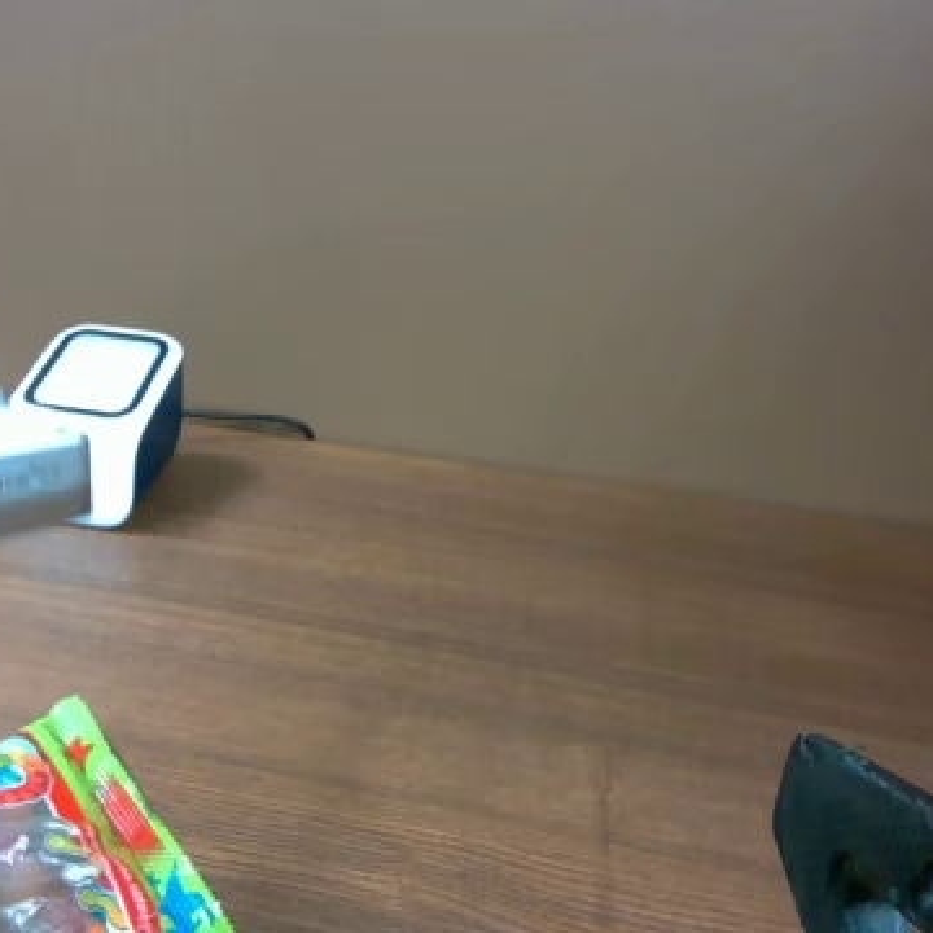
[request] How far must I push the gripper forward so the fingertips line up with the candy bag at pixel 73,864? Measure in cm. Leave out the unit.
[reply] 11.7
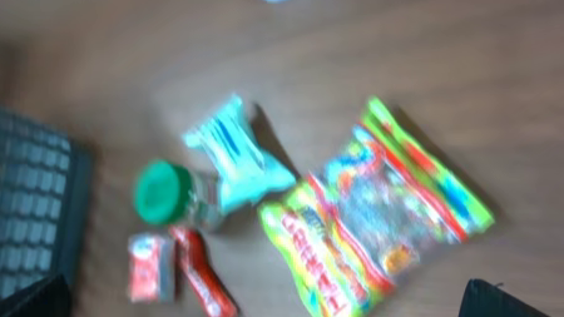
[request] How far must I push the gripper forward so the fingertips line up with the candy bag at pixel 384,207? Measure in cm. Leave out the unit.
[reply] 21.6
